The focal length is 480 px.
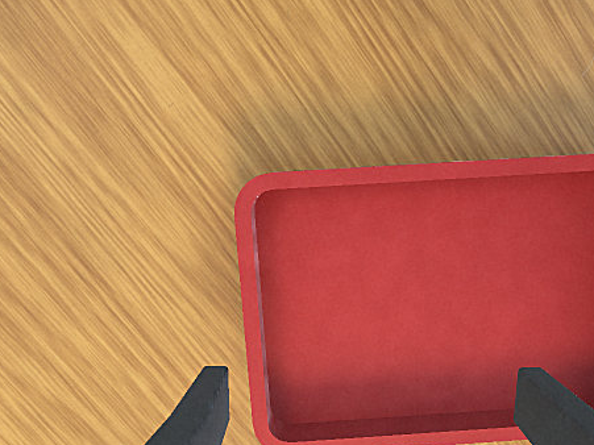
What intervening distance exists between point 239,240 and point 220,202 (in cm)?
2.7

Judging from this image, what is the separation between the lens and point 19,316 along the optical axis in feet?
0.780

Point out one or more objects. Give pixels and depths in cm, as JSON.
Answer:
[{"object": "tray", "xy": [440, 296], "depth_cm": 23.1}]

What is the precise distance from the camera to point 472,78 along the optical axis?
0.221 meters

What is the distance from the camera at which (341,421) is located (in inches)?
9.35

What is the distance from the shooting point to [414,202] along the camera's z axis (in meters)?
0.225

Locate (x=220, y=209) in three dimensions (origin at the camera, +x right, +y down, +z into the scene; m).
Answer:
(-0.036, -0.005, 0.230)

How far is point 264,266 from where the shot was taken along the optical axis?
23.0 cm

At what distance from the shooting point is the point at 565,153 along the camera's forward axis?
8.84 inches

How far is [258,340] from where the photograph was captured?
21.7 cm

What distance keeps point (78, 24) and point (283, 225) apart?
0.126 m

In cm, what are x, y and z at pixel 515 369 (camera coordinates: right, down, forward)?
(11.1, 7.4, 23.4)

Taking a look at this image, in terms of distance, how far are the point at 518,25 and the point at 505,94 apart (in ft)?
0.098

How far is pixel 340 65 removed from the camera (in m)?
0.222
